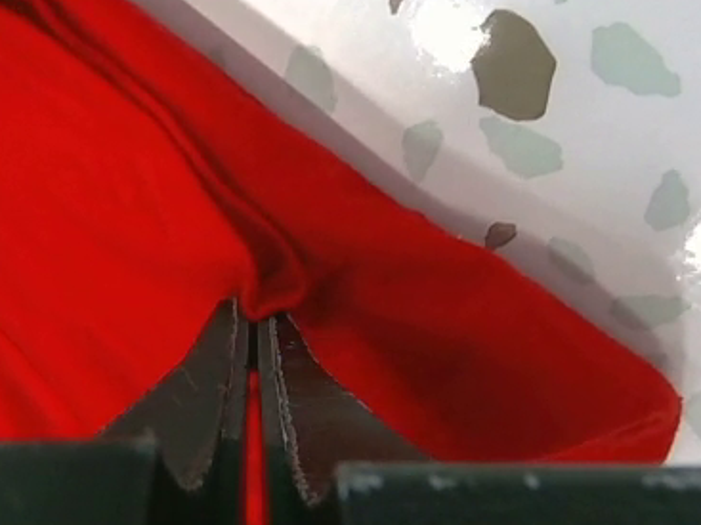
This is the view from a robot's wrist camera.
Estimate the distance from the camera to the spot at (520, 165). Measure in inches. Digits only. 6.0
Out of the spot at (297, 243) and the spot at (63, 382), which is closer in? spot at (297, 243)
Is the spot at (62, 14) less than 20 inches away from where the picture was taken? Yep.
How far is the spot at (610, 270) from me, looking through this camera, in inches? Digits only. 6.1
